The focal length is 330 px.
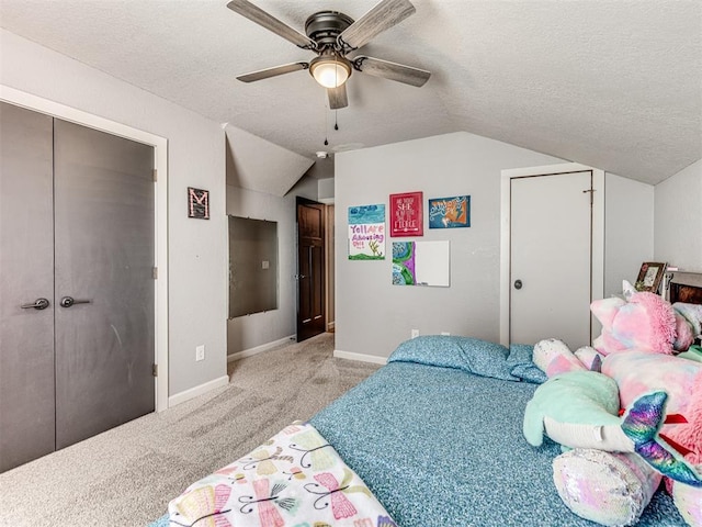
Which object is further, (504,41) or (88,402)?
(88,402)

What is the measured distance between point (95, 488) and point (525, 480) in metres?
2.05

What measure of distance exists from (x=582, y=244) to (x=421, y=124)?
1785 mm

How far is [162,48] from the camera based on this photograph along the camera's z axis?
1.97 metres

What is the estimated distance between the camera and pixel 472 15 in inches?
54.7

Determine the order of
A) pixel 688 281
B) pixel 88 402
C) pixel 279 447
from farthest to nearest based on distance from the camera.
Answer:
pixel 88 402 → pixel 688 281 → pixel 279 447

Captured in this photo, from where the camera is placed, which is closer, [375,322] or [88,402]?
[88,402]

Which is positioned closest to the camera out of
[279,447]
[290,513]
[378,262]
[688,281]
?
[290,513]

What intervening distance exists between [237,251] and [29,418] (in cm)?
242

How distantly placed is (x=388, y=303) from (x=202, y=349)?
1.93 m

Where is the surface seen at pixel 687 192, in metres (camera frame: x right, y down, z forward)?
(2.04, -0.43, 2.02)

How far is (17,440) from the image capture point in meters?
1.91

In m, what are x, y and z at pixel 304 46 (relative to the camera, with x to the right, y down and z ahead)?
(-0.23, -1.06, 1.62)

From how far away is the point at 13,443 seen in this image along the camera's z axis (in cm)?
190

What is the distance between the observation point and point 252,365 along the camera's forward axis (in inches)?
148

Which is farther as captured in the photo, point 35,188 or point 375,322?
point 375,322

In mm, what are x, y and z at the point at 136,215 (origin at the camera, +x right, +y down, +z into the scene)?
(-1595, -355, 2469)

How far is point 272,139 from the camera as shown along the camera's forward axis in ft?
11.8

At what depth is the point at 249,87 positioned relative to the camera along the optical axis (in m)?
2.42

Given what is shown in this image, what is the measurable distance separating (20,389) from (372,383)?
205cm

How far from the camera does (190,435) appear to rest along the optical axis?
7.35 ft

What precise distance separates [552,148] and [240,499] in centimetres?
307

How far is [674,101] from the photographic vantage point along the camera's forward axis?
141 centimetres
